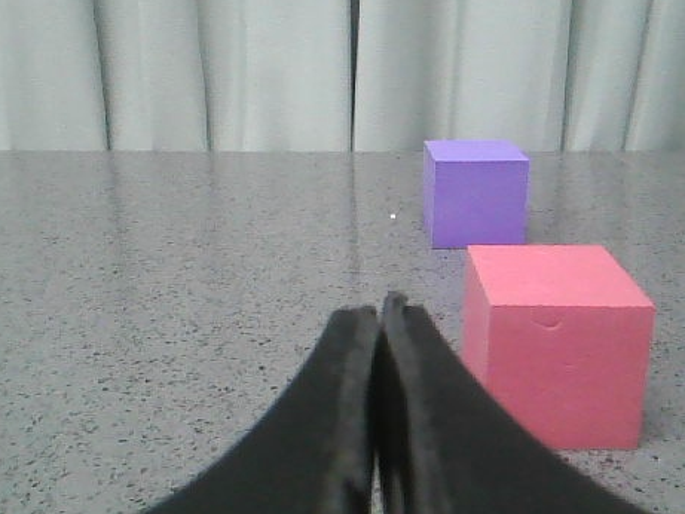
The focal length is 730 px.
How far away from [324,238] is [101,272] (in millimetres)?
141

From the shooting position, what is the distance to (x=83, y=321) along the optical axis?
386mm

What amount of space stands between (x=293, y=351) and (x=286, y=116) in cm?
39.3

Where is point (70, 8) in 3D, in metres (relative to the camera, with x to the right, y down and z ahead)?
(-0.242, -0.222, 0.652)

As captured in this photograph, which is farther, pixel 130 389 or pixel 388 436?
pixel 130 389

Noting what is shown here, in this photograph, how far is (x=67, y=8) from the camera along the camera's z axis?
0.651 metres

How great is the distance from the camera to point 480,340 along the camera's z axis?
287 mm

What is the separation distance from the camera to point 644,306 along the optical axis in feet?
0.859

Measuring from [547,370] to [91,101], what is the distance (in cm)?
55.1

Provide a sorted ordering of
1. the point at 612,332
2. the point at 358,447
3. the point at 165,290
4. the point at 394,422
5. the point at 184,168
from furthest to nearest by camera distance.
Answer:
1. the point at 184,168
2. the point at 165,290
3. the point at 612,332
4. the point at 394,422
5. the point at 358,447

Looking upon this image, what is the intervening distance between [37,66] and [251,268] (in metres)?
0.364

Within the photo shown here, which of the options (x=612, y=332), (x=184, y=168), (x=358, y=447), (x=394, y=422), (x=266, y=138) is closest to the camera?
(x=358, y=447)

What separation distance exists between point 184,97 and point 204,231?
0.230 m

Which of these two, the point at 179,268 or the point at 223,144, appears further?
the point at 223,144

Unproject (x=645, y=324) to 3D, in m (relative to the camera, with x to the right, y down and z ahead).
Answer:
(0.109, 0.024, 0.264)

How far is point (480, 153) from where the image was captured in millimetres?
468

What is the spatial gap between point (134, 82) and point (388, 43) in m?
0.242

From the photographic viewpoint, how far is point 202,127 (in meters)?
0.703

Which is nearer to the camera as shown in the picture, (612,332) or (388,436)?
(388,436)

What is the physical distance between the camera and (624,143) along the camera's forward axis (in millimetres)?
723

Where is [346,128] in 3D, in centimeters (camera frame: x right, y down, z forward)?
(0.4, -12.5, 70.6)

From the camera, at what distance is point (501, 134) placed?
0.709 m

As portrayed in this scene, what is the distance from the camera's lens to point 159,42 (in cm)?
66.4
